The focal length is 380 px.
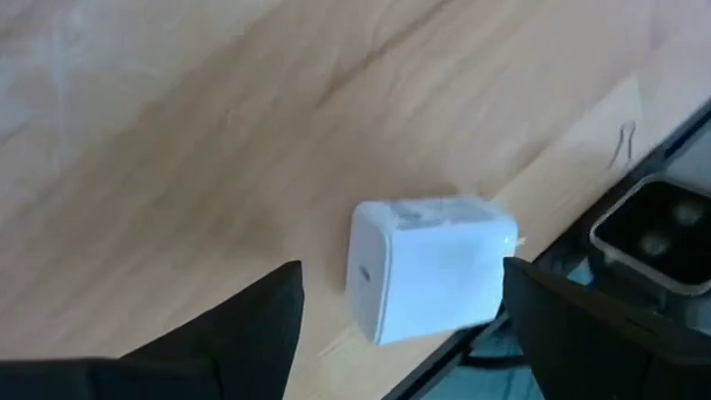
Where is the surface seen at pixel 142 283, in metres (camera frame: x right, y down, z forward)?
(-0.057, 0.023, 0.103)

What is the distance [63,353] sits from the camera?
10.3 cm

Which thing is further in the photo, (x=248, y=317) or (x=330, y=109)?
(x=330, y=109)

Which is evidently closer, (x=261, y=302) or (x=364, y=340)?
(x=261, y=302)

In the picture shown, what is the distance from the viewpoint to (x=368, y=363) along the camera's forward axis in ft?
0.482

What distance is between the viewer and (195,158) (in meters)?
0.097

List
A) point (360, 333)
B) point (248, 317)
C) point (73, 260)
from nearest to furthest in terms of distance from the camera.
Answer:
point (248, 317)
point (73, 260)
point (360, 333)

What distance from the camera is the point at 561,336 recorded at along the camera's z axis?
78 millimetres

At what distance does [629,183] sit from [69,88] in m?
0.195

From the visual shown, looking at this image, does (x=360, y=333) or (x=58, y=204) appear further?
(x=360, y=333)

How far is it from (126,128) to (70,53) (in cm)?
1.8

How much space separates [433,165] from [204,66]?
7.3 centimetres

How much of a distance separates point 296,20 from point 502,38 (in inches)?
2.55

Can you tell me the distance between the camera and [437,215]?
0.110 m

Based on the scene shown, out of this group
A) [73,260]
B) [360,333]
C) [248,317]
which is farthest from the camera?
[360,333]

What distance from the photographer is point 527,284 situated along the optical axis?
9.0cm

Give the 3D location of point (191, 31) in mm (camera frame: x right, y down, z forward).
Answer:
(-37, -38, 87)

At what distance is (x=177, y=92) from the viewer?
0.090 metres

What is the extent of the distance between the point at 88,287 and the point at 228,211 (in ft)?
0.130

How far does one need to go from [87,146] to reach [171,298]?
0.151 feet

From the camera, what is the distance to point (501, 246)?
0.364 ft

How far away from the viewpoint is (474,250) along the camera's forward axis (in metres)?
0.108

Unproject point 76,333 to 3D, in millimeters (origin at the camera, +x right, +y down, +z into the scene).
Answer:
(-74, 36, 102)
